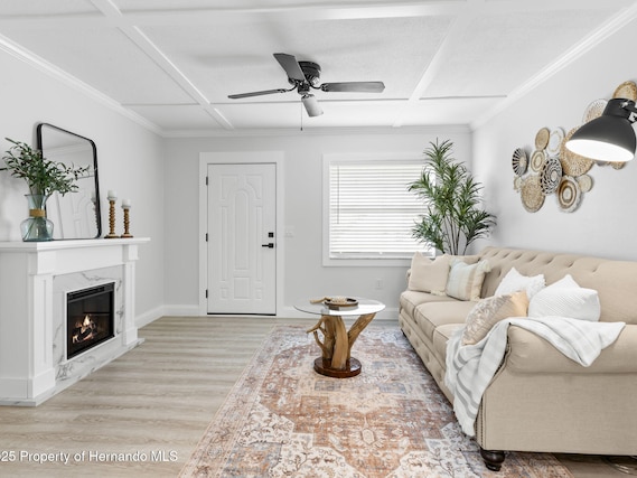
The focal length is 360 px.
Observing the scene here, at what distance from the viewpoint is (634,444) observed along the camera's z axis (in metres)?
1.62

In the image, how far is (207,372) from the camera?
9.63 ft

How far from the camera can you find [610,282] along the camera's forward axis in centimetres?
196

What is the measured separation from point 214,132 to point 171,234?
4.73 feet

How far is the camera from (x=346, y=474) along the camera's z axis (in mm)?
1676

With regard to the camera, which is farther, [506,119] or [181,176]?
[181,176]

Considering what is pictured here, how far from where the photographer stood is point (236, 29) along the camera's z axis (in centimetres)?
235

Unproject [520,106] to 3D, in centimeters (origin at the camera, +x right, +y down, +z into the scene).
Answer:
(193, -126, 338)

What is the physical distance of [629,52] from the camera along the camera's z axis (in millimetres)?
2112

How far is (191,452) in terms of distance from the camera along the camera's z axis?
1879 mm

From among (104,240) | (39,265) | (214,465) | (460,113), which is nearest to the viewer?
(214,465)

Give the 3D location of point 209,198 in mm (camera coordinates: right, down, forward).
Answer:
(-1411, -527, 4791)

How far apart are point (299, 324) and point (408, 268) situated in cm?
154

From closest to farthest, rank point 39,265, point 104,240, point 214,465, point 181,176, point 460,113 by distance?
point 214,465 < point 39,265 < point 104,240 < point 460,113 < point 181,176

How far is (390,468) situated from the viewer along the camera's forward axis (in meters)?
1.71

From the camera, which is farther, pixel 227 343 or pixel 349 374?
pixel 227 343

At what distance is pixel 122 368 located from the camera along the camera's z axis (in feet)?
9.97

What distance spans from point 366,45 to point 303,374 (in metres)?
2.49

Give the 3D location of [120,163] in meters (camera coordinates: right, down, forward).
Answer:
(-2.09, -0.79, 3.91)

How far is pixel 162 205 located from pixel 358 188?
256 centimetres

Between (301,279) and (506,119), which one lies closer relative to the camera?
(506,119)

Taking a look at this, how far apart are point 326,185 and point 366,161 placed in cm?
60

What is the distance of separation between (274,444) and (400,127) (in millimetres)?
3838
